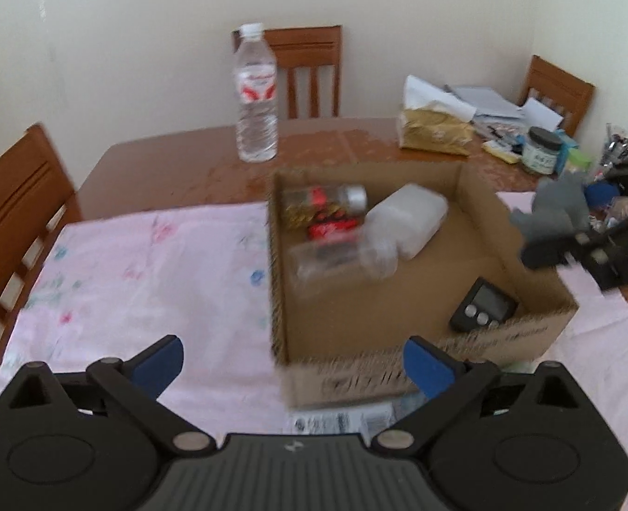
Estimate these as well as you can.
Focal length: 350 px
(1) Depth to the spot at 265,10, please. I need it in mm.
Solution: 996 mm
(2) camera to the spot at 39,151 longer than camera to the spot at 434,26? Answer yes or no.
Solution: no
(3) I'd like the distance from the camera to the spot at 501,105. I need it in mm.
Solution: 1131 mm
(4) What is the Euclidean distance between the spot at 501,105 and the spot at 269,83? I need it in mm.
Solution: 1102 mm
